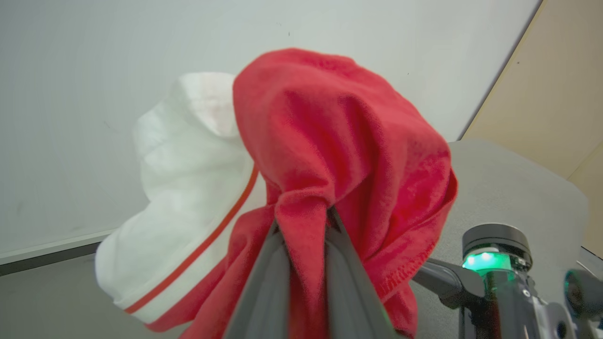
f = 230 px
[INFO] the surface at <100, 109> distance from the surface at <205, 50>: 25.1 cm
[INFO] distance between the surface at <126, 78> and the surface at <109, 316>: 53.9 cm
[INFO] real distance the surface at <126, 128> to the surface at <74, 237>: 33.7 cm
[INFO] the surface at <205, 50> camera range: 50.0 cm
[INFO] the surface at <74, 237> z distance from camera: 56.8 cm
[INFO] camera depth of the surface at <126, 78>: 45.1 cm
